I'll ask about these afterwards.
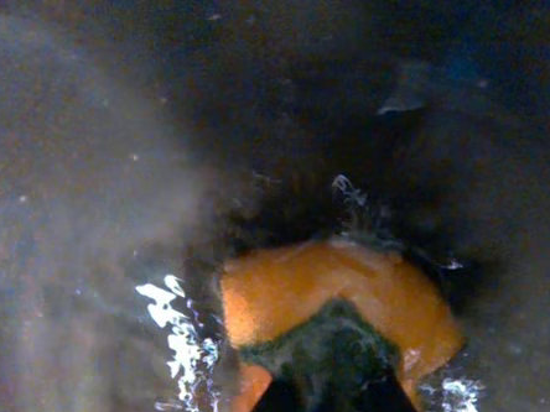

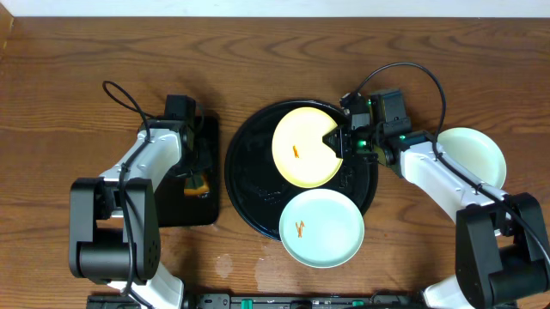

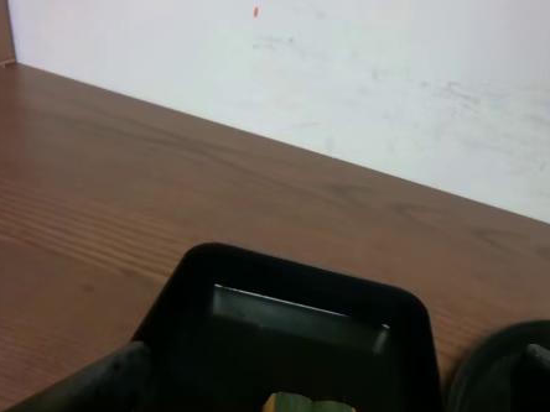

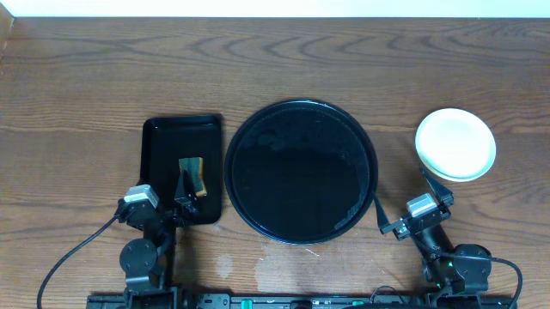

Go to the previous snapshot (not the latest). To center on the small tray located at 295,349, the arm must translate left.
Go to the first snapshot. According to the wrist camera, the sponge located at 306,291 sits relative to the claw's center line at 2.6 centimeters up.
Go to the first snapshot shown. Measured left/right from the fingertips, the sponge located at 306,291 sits 0.4 centimeters to the left.
